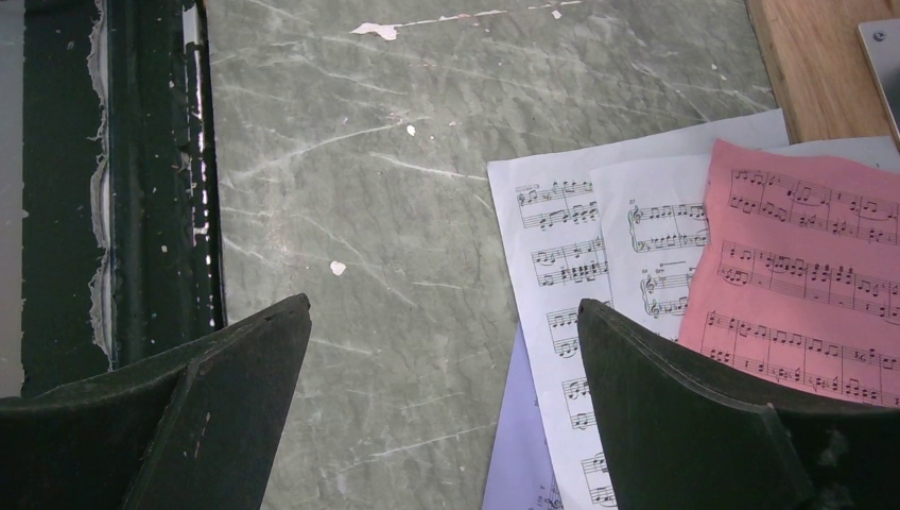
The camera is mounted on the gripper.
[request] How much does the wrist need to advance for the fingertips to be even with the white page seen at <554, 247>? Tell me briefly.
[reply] Close to 4.5 inches.
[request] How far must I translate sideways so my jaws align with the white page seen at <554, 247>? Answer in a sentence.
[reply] It comes to 2.7 inches to the right.
